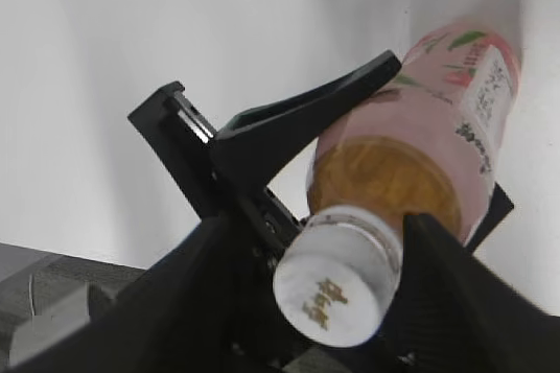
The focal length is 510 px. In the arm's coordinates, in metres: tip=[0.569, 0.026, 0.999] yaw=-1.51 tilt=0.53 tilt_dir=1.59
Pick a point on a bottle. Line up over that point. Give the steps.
Bottle: at (413, 152)
Spot straight below the gripper: (383, 181)
Gap right in the picture ≈ 0.004 m
Gap up in the picture ≈ 0.006 m
Picture right, in the arm's axes = (cos(yaw), sin(yaw)) = (cos(-1.51), sin(-1.51)) = (0.061, -0.998)
Picture up, in the arm's axes = (-sin(yaw), cos(yaw)) = (0.998, 0.061)
Move = gap right × picture right + gap up × picture up = 0.004 × (0.061, -0.998) + 0.006 × (0.998, 0.061) = (0.006, -0.004) m
Goal = tip + move = (0.569, 0.026) + (0.006, -0.004) = (0.575, 0.022) m
Distance to move = √(0.006² + (-0.004)²) = 0.007 m
Lined up to begin with (within 0.02 m)? 0.007 < 0.02, so yes
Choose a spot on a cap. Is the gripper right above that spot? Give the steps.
Cap: at (335, 282)
Spot straight below the gripper: (383, 181)
Gap right in the picture ≈ 0.002 m
Gap up in the picture ≈ -0.012 m
Picture right, in the arm's axes = (cos(yaw), sin(yaw)) = (cos(-1.51), sin(-1.51)) = (0.061, -0.998)
Picture up, in the arm's axes = (-sin(yaw), cos(yaw)) = (0.998, 0.061)
Move = gap right × picture right + gap up × picture up = 0.002 × (0.061, -0.998) + (-0.012) × (0.998, 0.061) = (-0.012, -0.003) m
Goal = tip + move = (0.569, 0.026) + (-0.012, -0.003) = (0.557, 0.023) m
Distance to move = √((-0.012)² + (-0.003)²) = 0.012 m
Lined up (within 0.02 m)? 0.012 < 0.02, so yes
